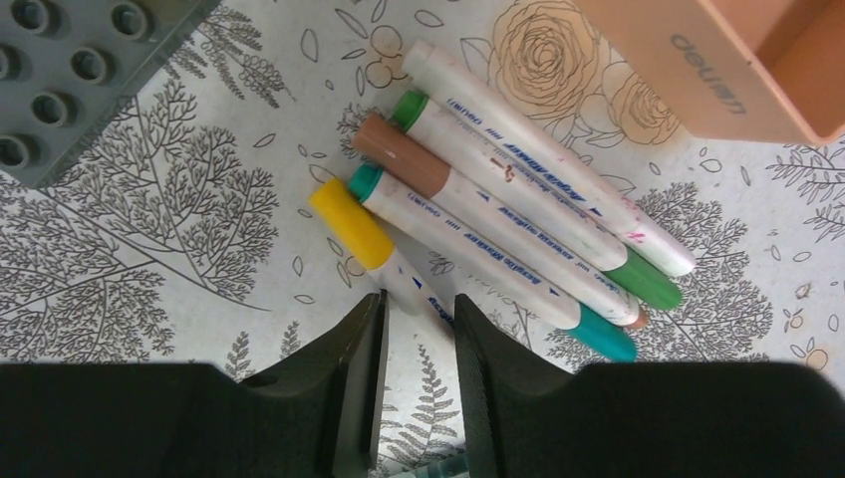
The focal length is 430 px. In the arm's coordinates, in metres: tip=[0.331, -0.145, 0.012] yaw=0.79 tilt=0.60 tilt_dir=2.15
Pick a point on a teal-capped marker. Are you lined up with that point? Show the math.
Teal-capped marker: at (478, 264)
Where the gripper would land if lowered straight down: (418, 297)
Gap right in the picture: about 0.020 m
Gap up in the picture: about 0.014 m
Picture right, in the arm's axes = (cos(yaw), sin(yaw)) = (cos(0.79), sin(0.79)) = (0.704, 0.710)
Picture up, in the arm's axes = (-sin(yaw), cos(yaw)) = (-0.710, 0.704)
Move = gap right * picture right + gap up * picture up = 0.020 * (0.704, 0.710) + 0.014 * (-0.710, 0.704) = (0.004, 0.024) m
Target = tip + move = (0.331, -0.145) + (0.004, 0.024) = (0.335, -0.121) m
Length of the move = sqrt(0.004^2 + 0.024^2) = 0.024 m
Lined up (within 0.02 m)? 0.024 >= 0.02, so no
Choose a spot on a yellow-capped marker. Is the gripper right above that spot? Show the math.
Yellow-capped marker: at (364, 239)
Where the gripper would land if lowered straight down: (418, 297)
Gap right in the picture: about -0.018 m
Gap up in the picture: about 0.023 m
Picture right, in the arm's axes = (cos(yaw), sin(yaw)) = (cos(0.79), sin(0.79)) = (0.704, 0.710)
Picture up, in the arm's axes = (-sin(yaw), cos(yaw)) = (-0.710, 0.704)
Move = gap right * picture right + gap up * picture up = -0.018 * (0.704, 0.710) + 0.023 * (-0.710, 0.704) = (-0.029, 0.003) m
Target = tip + move = (0.331, -0.145) + (-0.029, 0.003) = (0.302, -0.142) m
Length of the move = sqrt((-0.029)^2 + 0.003^2) = 0.029 m
Lined up (within 0.02 m)? 0.029 >= 0.02, so no
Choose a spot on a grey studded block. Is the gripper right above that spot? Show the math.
Grey studded block: at (70, 80)
Where the gripper would land if lowered straight down: (418, 297)
Gap right in the picture: about -0.094 m
Gap up in the picture: about 0.070 m
Picture right, in the arm's axes = (cos(yaw), sin(yaw)) = (cos(0.79), sin(0.79)) = (0.704, 0.710)
Picture up, in the arm's axes = (-sin(yaw), cos(yaw)) = (-0.710, 0.704)
Move = gap right * picture right + gap up * picture up = -0.094 * (0.704, 0.710) + 0.070 * (-0.710, 0.704) = (-0.116, -0.017) m
Target = tip + move = (0.331, -0.145) + (-0.116, -0.017) = (0.215, -0.162) m
Length of the move = sqrt((-0.116)^2 + (-0.017)^2) = 0.117 m
Lined up (within 0.02 m)? 0.117 >= 0.02, so no
